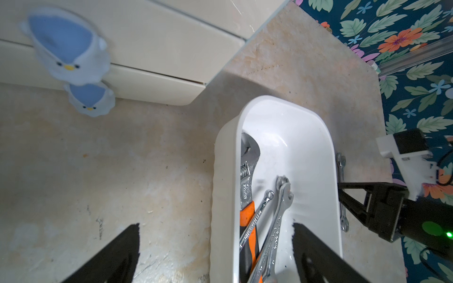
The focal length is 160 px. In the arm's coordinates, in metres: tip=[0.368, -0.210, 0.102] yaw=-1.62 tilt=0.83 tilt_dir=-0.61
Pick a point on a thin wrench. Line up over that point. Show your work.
Thin wrench: at (268, 193)
Where the gripper would land: (179, 208)
Error right in the picture ≈ 0.110 m
Error up in the picture ≈ 0.009 m
Picture right, in the arm's axes = (cos(yaw), sin(yaw)) = (cos(-1.62), sin(-1.62)) = (-0.049, -0.999)
Picture up, in the arm's axes = (-sin(yaw), cos(yaw)) = (0.999, -0.049)
Move = error right * picture right + error up * picture up = 0.110 * (-0.049, -0.999) + 0.009 * (0.999, -0.049) = (0.004, -0.110) m
Goal = tip + move = (0.368, -0.210) + (0.004, -0.110) = (0.372, -0.320) m
Length of the move = sqrt(0.004^2 + (-0.110)^2) = 0.110 m
Lined up to begin with (within 0.02 m)? 0.110 >= 0.02, so no
